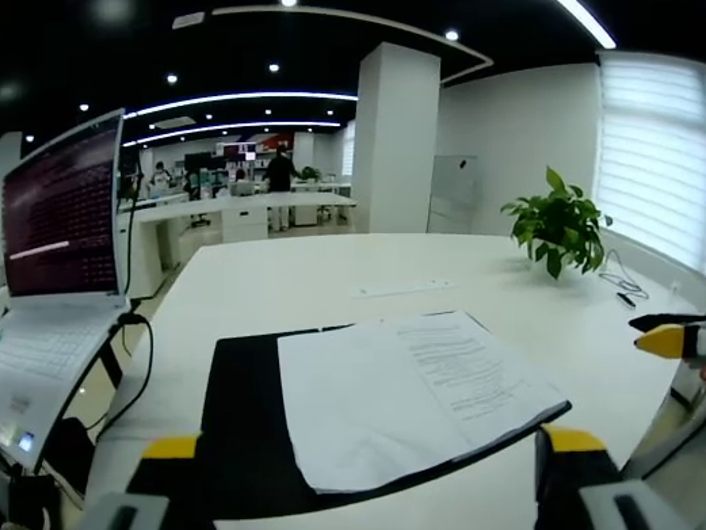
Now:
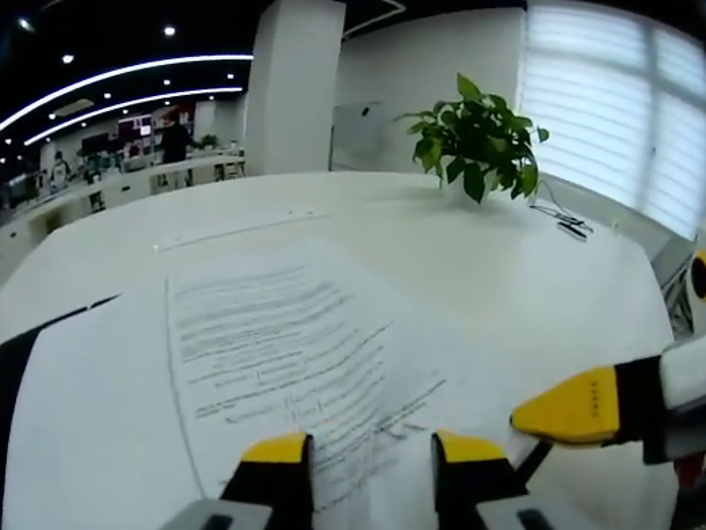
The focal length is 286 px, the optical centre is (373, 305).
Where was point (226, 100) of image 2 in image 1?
[324, 134]
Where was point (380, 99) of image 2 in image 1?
[475, 153]
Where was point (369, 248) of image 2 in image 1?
[488, 316]
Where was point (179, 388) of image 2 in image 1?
[422, 375]
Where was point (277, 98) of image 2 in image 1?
[383, 147]
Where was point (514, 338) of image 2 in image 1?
[557, 371]
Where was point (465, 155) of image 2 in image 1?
[549, 241]
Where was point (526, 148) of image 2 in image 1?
[595, 234]
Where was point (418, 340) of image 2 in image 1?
[515, 366]
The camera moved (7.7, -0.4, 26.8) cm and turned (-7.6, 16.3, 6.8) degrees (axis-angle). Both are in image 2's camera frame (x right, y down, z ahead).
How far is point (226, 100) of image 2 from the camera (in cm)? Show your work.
Match in image 1: (324, 134)
Lens distortion: too large to triangulate
Depth ≈ 471.3 cm
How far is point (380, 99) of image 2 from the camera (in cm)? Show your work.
Match in image 1: (475, 153)
Lens distortion: too large to triangulate
Depth ≈ 267.2 cm
